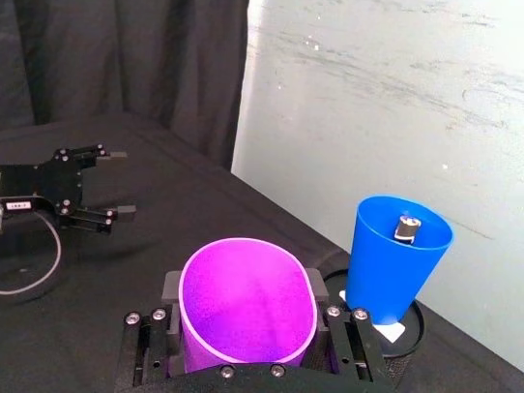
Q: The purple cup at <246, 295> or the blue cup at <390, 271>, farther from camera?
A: The blue cup is the farther one.
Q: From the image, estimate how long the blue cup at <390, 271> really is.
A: Looks like 0.09 metres.
